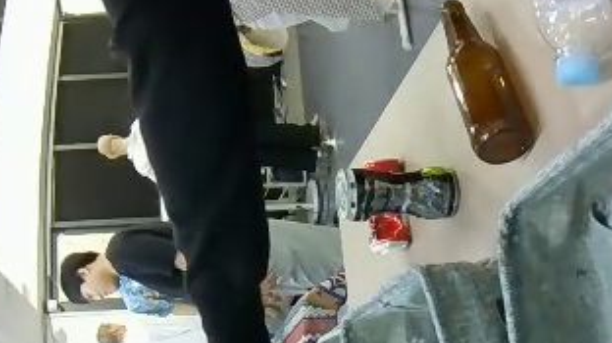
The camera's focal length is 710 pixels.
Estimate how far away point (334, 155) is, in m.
4.919
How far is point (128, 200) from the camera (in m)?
5.247
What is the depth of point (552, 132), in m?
0.580
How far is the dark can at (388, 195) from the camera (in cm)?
78.0
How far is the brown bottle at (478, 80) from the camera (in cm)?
64.5
